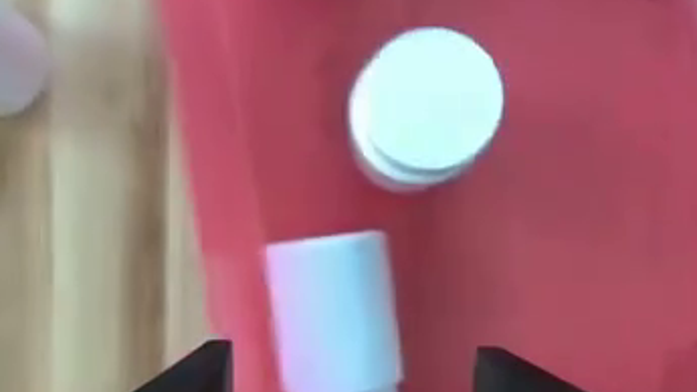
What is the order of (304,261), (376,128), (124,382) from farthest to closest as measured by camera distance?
1. (124,382)
2. (304,261)
3. (376,128)

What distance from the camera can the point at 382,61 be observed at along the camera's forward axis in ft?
0.562

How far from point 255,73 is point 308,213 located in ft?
0.179

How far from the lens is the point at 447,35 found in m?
0.173

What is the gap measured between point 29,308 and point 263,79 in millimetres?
122

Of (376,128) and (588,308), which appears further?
(588,308)

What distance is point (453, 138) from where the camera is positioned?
17.0cm

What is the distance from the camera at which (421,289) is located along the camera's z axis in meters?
0.240

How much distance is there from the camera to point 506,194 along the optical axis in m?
0.244

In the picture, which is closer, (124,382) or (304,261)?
(304,261)

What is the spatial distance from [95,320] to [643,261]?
20.3cm

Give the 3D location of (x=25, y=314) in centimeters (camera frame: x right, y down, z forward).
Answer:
(-12.2, 4.4, 23.5)

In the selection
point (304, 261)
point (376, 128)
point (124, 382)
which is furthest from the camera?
point (124, 382)

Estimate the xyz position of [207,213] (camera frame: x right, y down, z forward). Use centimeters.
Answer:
(-5.3, 0.7, 24.0)

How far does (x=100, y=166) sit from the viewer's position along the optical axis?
24.0 centimetres

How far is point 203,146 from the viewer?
24.2cm

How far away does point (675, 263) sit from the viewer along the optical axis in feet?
0.804

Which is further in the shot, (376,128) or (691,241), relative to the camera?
(691,241)

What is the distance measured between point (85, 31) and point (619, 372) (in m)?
0.234

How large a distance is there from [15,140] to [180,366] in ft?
0.609

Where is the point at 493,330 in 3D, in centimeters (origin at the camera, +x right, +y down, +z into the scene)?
(5.3, 5.0, 24.0)

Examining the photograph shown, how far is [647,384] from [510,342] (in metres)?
0.053

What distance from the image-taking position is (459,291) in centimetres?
24.1
